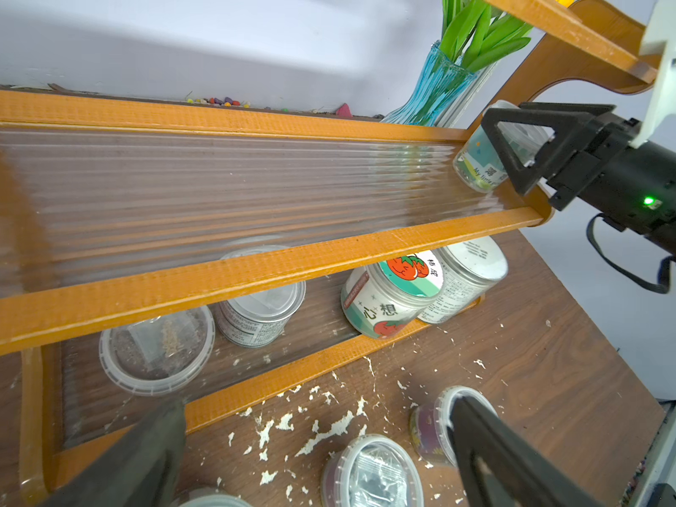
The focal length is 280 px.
1. What's the distance to pixel (81,375) from the camera position?
21.5 centimetres
2. Pixel (410,297) and pixel (343,246): which of them is farther from the lens?
pixel (410,297)
3. How much extra depth does pixel (412,483) have over pixel (36,205)?
9.8 centimetres
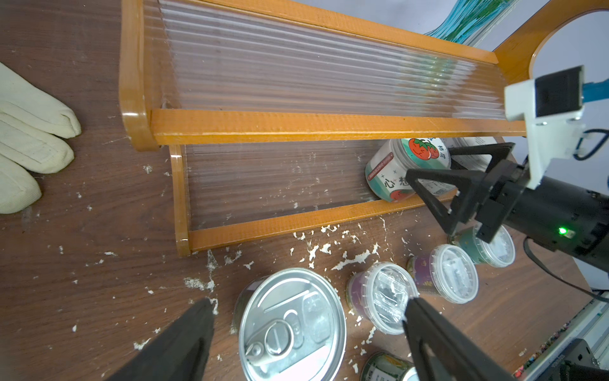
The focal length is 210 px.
4. What's the distance to pixel (91,196) from the camera position?
22.9 centimetres
5. Pixel (62,118) and pixel (533,190): which of them is farther from the lens?
pixel (62,118)
6. How much extra depth does pixel (364,286) have over pixel (248,330)?
10.0 centimetres
